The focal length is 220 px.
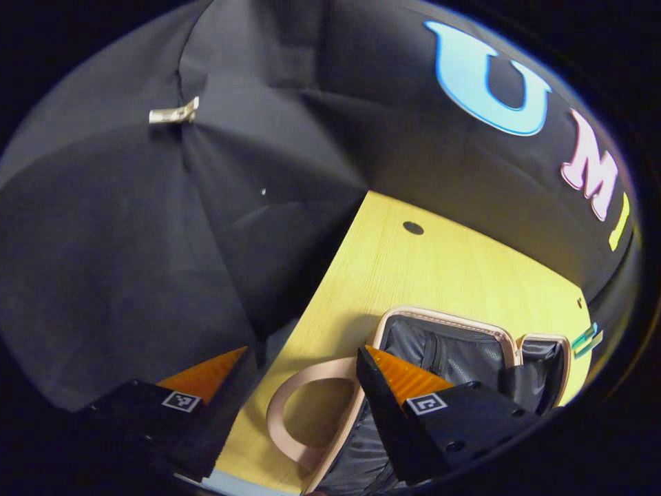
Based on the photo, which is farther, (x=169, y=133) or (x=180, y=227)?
(x=180, y=227)

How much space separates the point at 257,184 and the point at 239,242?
163mm

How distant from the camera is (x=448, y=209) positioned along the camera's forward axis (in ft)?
1.892

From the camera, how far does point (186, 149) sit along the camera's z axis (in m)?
0.326

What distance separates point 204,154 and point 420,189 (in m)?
0.543

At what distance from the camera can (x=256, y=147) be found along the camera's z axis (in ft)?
1.420

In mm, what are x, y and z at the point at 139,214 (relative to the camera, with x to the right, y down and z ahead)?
(-345, -73, 290)

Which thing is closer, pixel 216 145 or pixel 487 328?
pixel 487 328

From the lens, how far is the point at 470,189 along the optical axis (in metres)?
0.486

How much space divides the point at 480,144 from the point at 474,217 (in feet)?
0.850

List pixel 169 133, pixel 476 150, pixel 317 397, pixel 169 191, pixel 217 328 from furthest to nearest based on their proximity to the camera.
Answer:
pixel 217 328, pixel 476 150, pixel 169 191, pixel 169 133, pixel 317 397

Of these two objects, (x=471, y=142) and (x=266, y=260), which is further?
(x=266, y=260)

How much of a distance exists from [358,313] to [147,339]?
51.3 centimetres

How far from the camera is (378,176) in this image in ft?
1.925

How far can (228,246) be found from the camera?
1.620 feet

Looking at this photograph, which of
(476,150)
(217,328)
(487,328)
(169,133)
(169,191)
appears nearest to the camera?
(487,328)

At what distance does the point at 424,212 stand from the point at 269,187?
17.52 inches

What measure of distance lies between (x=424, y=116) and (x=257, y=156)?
391mm

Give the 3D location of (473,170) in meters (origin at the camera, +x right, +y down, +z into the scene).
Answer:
(0.357, -0.217, 0.435)

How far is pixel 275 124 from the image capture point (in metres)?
0.424

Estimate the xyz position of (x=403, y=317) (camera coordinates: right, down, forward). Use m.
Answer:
(0.086, 0.091, 0.240)

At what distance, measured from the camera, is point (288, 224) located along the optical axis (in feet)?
1.982

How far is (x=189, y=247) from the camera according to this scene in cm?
40.5
